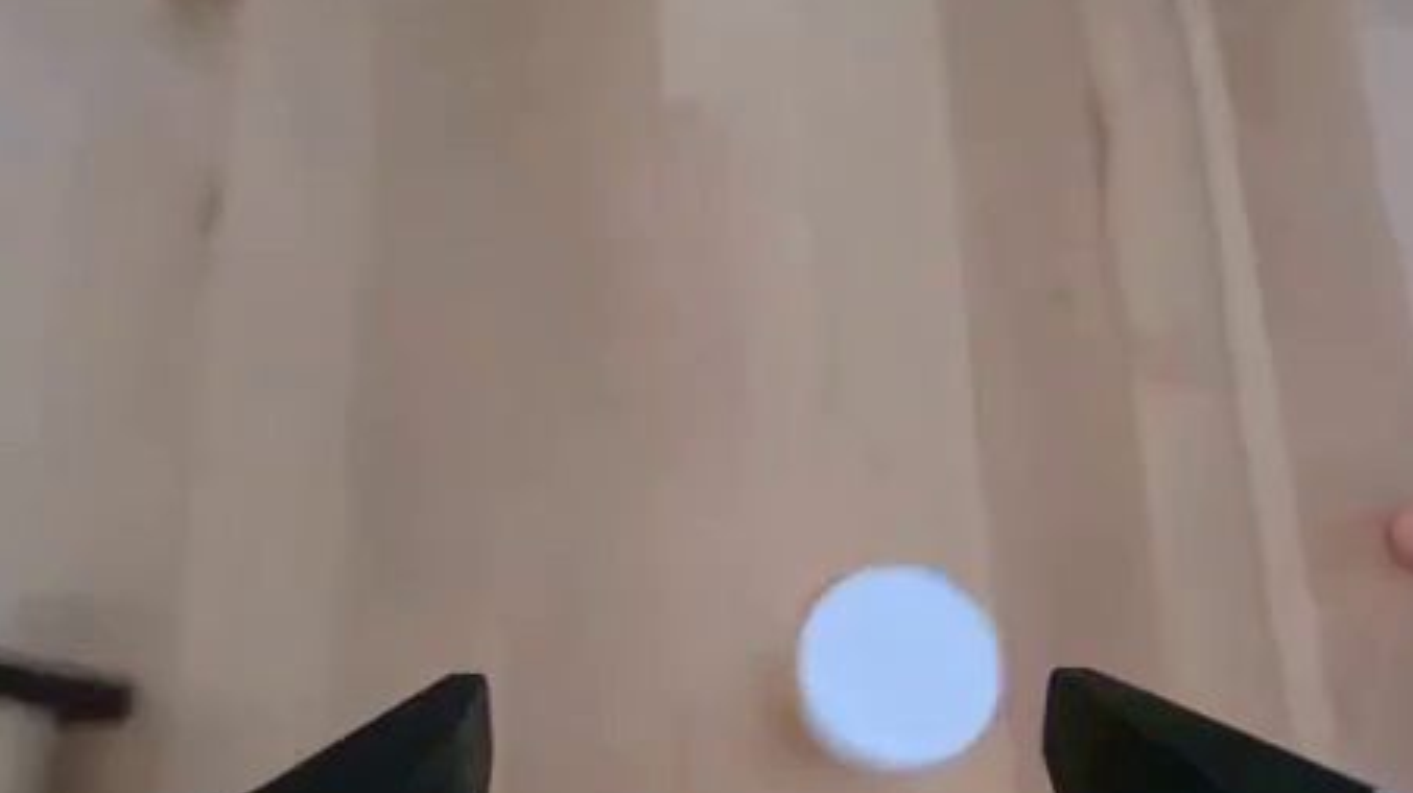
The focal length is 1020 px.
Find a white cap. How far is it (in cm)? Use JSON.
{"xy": [900, 650], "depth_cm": 22.5}
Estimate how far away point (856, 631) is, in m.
0.226
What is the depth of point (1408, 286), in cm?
32.0
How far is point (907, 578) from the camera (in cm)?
22.9
